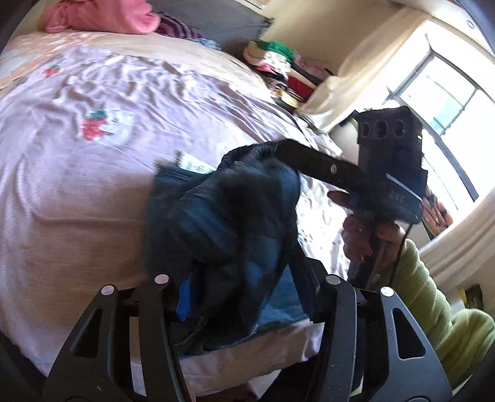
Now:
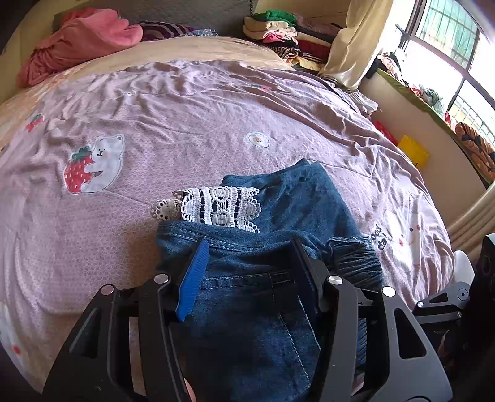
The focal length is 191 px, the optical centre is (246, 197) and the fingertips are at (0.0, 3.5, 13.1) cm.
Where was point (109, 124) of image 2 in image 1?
[124, 101]
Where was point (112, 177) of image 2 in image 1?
[121, 140]
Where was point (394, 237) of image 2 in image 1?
[316, 241]
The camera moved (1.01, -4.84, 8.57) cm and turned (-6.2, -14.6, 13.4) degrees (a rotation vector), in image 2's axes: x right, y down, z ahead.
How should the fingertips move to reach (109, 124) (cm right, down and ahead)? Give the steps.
Match in image 1: (124, 101)
Lens distortion: too large to triangulate
Depth by eye ≈ 20.5 cm
Right of the camera ≈ -19.5 cm
Down from the camera ≈ -10.3 cm
From the fingertips = (right, down, depth) - fingertips = (-19.5, -10.3, 20.5) - (0.0, 3.5, 13.1) = (-19.5, -13.8, 7.4) cm
Between the fingers? no
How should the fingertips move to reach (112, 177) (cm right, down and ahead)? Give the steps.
Match in image 1: (121, 140)
Lens distortion: too large to triangulate
Depth by eye ≈ 16.8 cm
Right of the camera ≈ -14.5 cm
Down from the camera ≈ -2.1 cm
From the fingertips = (right, down, depth) - fingertips = (-14.5, -2.1, 16.8) - (0.0, 3.5, 13.1) = (-14.5, -5.6, 3.7) cm
Between the fingers? no
